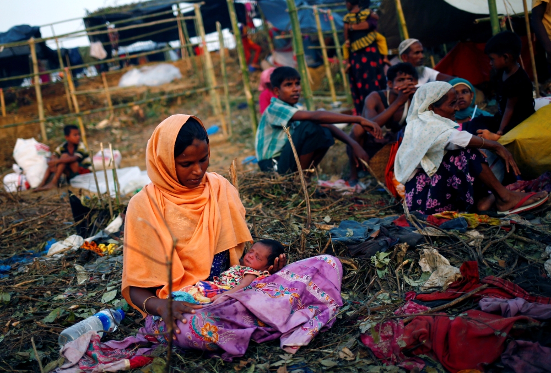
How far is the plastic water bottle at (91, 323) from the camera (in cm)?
219.3
